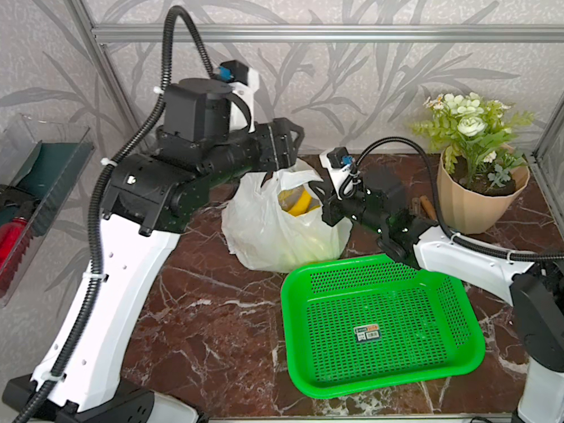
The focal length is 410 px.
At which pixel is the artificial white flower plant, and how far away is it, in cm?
(472, 132), 85.7 cm
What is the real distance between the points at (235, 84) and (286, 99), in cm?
61.7
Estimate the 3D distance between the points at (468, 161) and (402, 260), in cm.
38.5
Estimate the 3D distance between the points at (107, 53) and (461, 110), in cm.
83.9
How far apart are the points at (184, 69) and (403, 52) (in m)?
0.558
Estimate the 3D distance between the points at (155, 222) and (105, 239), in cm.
5.7
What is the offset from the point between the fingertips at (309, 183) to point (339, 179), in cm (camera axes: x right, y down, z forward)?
5.9, -0.7, -9.5
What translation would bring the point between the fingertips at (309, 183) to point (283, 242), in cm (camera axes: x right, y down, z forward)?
-5.6, 12.6, 2.9
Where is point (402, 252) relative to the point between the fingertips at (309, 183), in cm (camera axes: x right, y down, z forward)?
16.0, 11.6, -17.4
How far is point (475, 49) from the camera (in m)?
1.025
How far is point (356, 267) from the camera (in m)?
0.894
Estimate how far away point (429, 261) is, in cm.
64.3
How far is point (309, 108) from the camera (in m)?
1.154
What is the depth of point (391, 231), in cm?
69.2
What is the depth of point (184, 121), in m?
0.421
